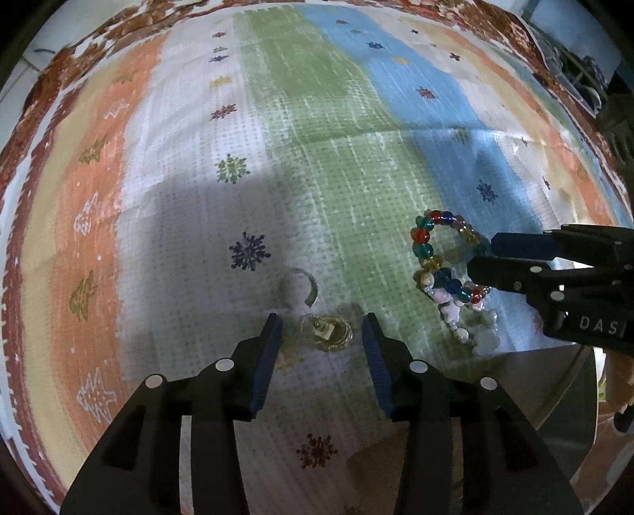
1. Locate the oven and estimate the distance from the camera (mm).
not in view
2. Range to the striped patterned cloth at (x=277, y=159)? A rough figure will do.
approx. 147 mm
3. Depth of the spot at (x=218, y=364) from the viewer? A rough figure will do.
approx. 78 mm
